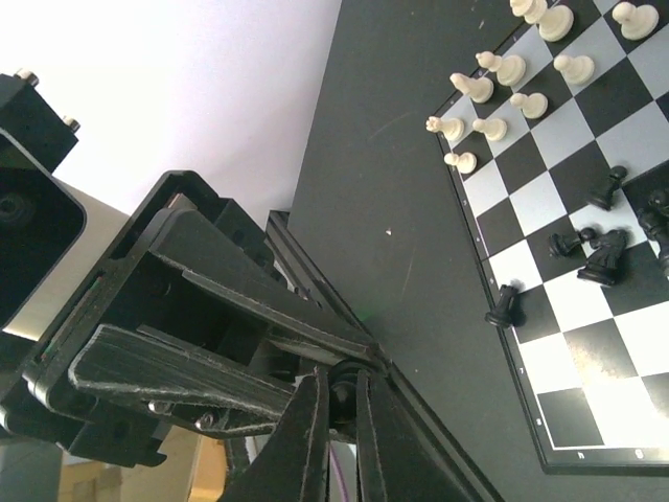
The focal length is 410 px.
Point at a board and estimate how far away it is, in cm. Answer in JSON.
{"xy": [586, 345], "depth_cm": 23.2}
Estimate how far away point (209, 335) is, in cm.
15.3
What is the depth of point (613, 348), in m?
0.22
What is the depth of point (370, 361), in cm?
10.9
